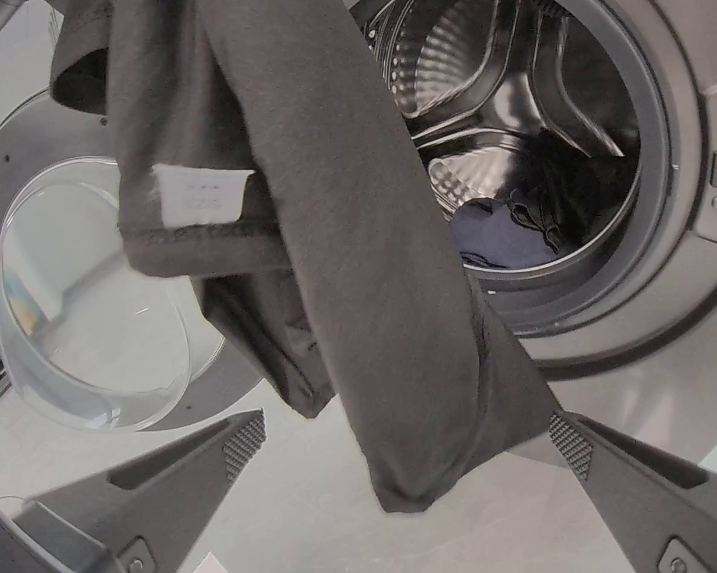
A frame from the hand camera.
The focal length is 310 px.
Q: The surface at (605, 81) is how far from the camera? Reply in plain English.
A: Approximately 27.0 centimeters.
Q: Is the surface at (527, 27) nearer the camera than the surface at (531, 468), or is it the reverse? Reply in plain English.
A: It's the surface at (527, 27).
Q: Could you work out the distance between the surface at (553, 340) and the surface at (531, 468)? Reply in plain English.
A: Around 30.3 centimeters, point to point.
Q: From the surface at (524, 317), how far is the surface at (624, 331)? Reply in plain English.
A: Roughly 8.8 centimeters in a straight line.
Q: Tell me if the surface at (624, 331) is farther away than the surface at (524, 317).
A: No.
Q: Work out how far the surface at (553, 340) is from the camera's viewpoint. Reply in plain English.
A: Its depth is about 24.8 centimeters.
